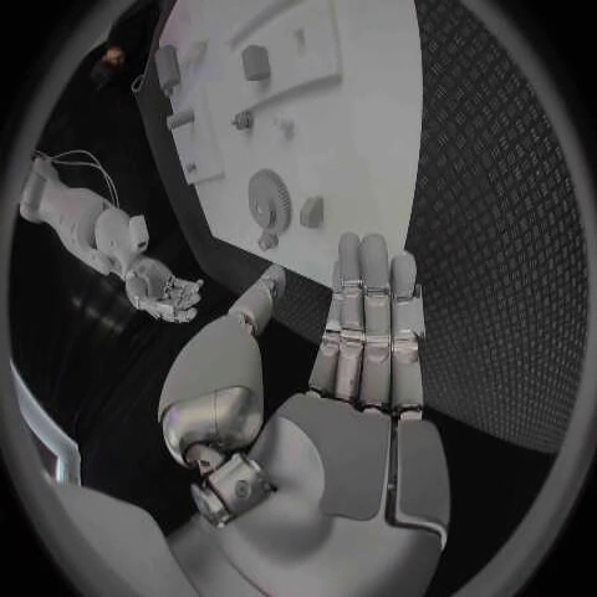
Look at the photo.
pixel (450, 280)-pixel (183, 146) closer to camera: Pixel (450, 280)
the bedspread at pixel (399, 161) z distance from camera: No bedspread in view
the gear at pixel (266, 194) distance from lens: 16 cm
